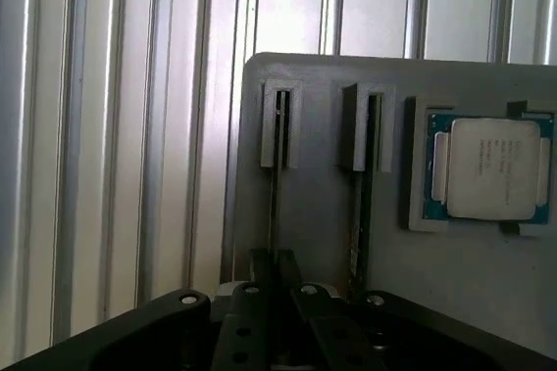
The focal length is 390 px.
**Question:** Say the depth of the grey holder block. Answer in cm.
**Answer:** 17.4

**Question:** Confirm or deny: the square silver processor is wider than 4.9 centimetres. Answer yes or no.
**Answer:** No.

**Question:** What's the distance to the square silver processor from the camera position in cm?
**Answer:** 16.0

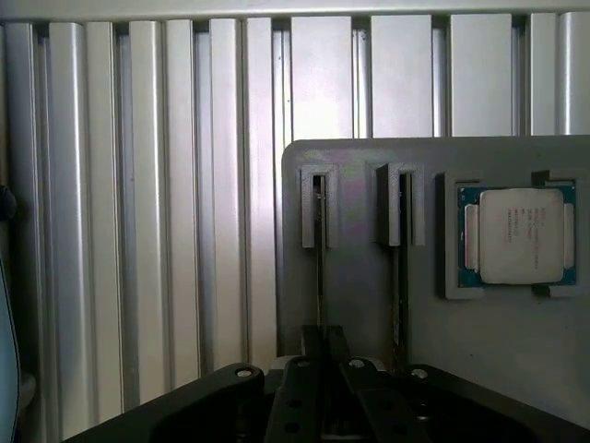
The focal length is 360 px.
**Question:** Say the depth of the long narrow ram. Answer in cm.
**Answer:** 17.1

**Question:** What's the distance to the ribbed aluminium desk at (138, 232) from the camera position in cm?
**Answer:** 18.2

